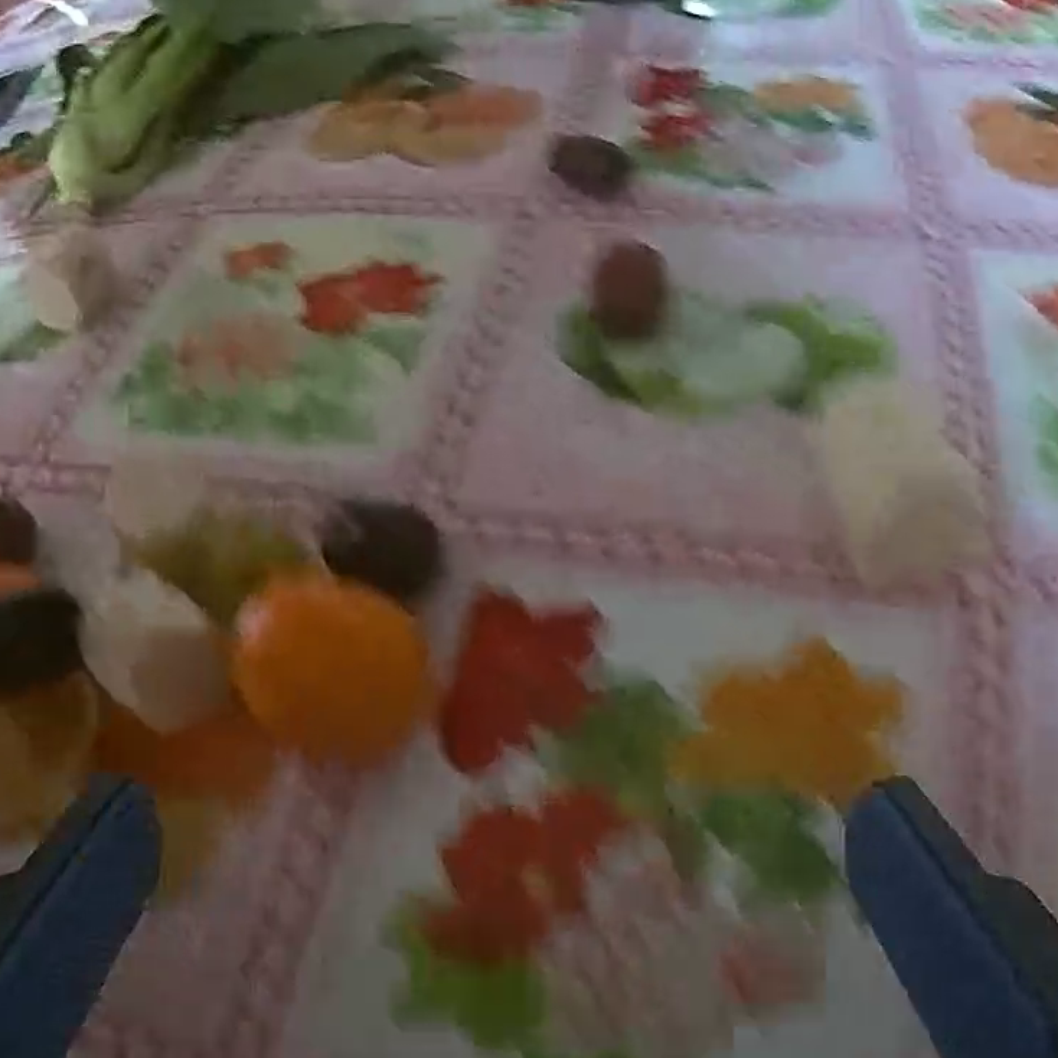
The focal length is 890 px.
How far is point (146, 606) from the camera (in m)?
0.165
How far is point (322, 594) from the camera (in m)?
0.152
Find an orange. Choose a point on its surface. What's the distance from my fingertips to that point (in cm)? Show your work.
Where the fingertips would meet: pixel (503, 779), depth ≈ 12.9 cm
Orange: pixel (330, 669), depth ≈ 14.7 cm
Forward = object depth - fingertip depth = 14.7 - 12.9 = 1.8 cm
Right of the fingertips ≈ -2.9 cm
Down from the fingertips ≈ -1.4 cm
Distance = √(forward² + right² + down²) = √(1.8² + (-2.9)² + (-1.4)²) = 3.7 cm
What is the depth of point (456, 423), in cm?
21.2
